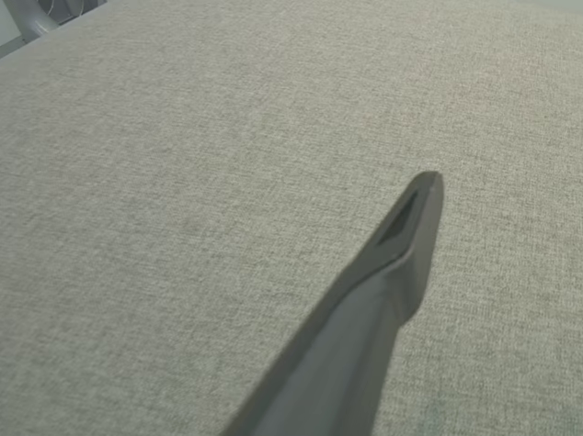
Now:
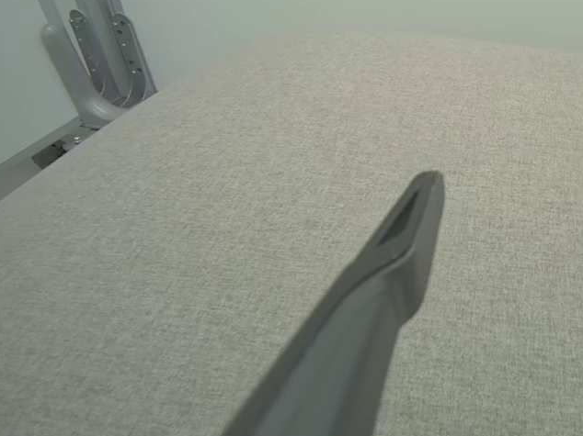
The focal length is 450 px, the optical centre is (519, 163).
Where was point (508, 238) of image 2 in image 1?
[444, 264]
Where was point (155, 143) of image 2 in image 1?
[28, 95]
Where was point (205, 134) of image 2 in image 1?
[90, 87]
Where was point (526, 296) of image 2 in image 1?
[455, 352]
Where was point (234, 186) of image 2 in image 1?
[105, 164]
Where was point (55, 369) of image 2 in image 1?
out of view
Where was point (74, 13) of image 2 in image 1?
out of view
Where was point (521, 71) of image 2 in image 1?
[500, 33]
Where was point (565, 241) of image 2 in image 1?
[517, 273]
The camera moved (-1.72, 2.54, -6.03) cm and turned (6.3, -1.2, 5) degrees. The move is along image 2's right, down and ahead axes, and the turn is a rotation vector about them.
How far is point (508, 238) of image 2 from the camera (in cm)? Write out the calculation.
In image 1: (444, 264)
Lens distortion: small
Corrected for the turn = (444, 264) rotated by (-6.3, 1.2, -5) degrees = (463, 323)
Parallax in y = 323 - 238 = 85 px
Pixels from centre = 323 - 163 = 160 px
Depth = (focal length · move down - pixels from centre · move ahead) / parallax = (450 · 2.54 - 160 · (-6.03)) / 85 = (1143 - (-964.8)) / 85 = 2107.8 / 85 = 24.8 cm
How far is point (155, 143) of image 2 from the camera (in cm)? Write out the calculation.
In image 1: (28, 95)
Lens distortion: too large to triangulate
Depth ≈ 29.9 cm
